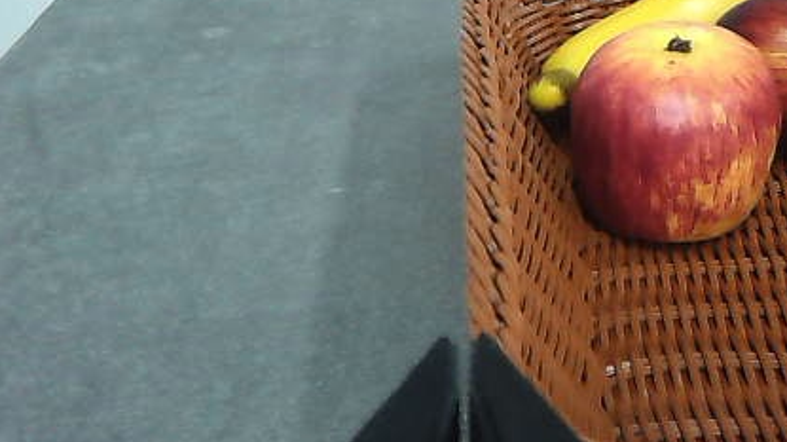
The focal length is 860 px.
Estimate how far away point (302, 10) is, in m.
0.548
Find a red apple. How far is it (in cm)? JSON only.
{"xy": [676, 105], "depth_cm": 26.7}
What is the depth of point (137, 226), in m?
0.361
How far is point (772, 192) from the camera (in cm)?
32.5
